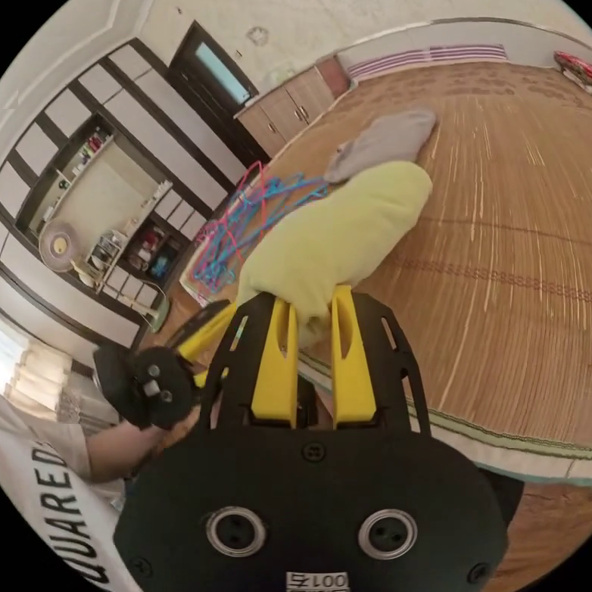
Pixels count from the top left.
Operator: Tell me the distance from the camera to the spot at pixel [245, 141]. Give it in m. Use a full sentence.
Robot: The distance between the lens and the spot at pixel [245, 141] is 2.77m.
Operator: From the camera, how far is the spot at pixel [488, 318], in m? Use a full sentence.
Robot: Along the camera's viewing axis, the spot at pixel [488, 318] is 0.19m out.
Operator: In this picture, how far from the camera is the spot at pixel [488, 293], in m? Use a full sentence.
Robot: Seen from the camera, the spot at pixel [488, 293] lies at a depth of 0.21m.
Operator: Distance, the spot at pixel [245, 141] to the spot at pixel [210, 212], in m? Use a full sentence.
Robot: The distance separating the spot at pixel [245, 141] and the spot at pixel [210, 212] is roughly 1.26m.
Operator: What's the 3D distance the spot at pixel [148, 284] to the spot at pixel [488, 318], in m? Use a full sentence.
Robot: The spot at pixel [148, 284] and the spot at pixel [488, 318] are 3.38m apart.
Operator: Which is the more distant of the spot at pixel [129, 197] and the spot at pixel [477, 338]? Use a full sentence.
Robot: Between the spot at pixel [477, 338] and the spot at pixel [129, 197], the one that lies farther from the camera is the spot at pixel [129, 197].
